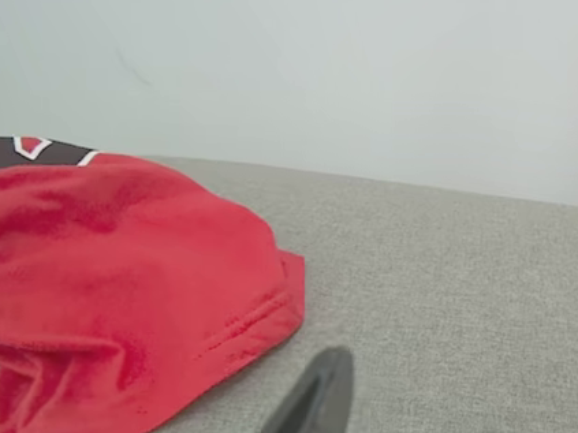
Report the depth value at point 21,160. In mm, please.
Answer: 353 millimetres
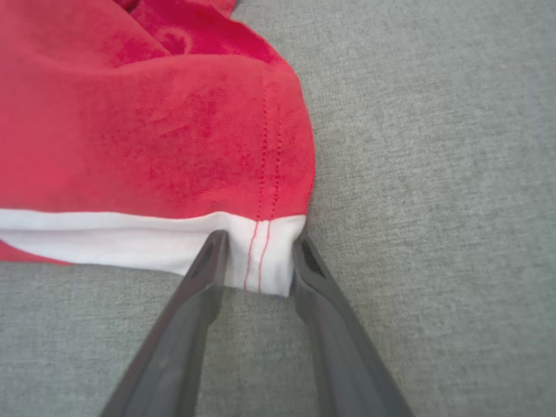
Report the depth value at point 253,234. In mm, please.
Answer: 106 millimetres
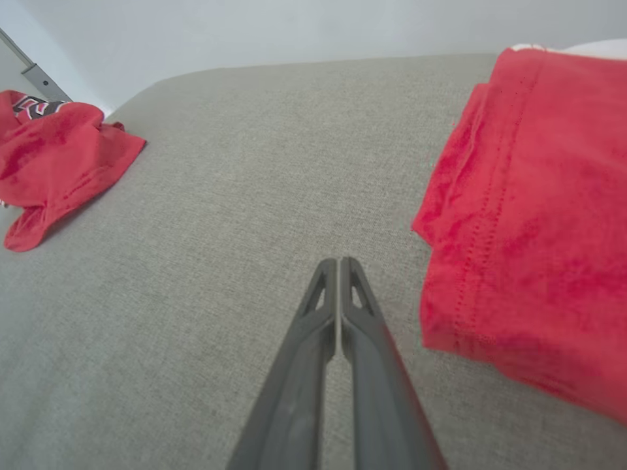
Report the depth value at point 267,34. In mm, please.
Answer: 576 millimetres
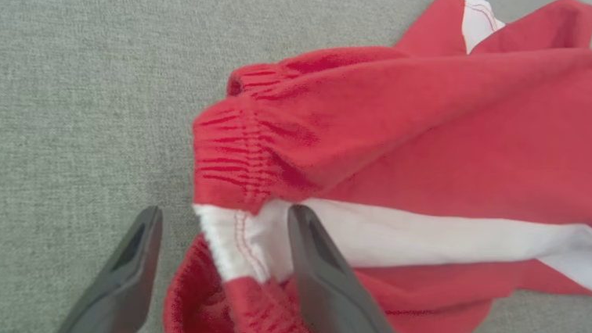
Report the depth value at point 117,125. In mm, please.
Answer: 142 millimetres
